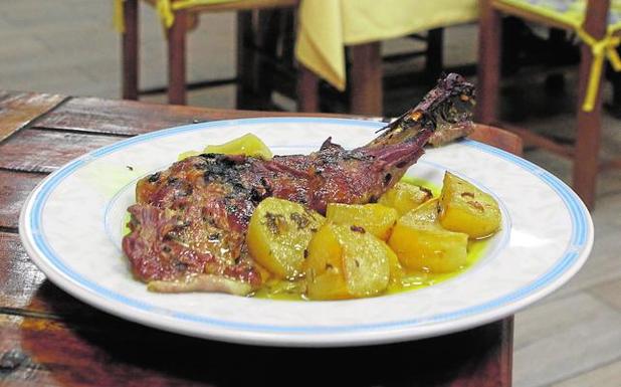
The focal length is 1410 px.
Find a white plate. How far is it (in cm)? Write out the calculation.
Pixel: (445, 307)
Edges: (23, 234), (586, 250)
Size in pixels = √((586 - 23)² + (250 - 234)²) = 563 px
Physical size ≈ 27.5 cm
Distance = focal length × physical size / size in pixels = 1410 × 27.5 / 563 = 68.9 cm
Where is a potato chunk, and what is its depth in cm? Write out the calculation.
Pixel: (346, 263)
Edges: (304, 264), (393, 263)
Size in pixels = √((393 - 304)² + (264 - 263)²) = 89 px
Physical size ≈ 4.2 cm
Distance = focal length × physical size / size in pixels = 1410 × 4.2 / 89 = 66.5 cm
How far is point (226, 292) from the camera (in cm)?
65.9
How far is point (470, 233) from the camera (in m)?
0.736
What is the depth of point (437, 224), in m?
0.734
